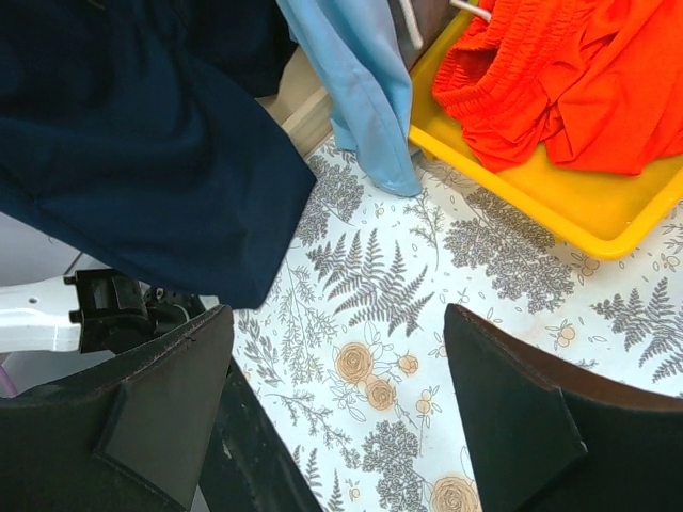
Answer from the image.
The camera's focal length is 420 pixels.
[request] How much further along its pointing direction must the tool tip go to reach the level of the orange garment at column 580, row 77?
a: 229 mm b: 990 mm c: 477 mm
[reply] a
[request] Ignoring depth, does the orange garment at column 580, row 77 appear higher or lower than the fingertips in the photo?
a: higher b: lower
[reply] a
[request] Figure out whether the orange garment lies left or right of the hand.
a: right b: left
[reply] a
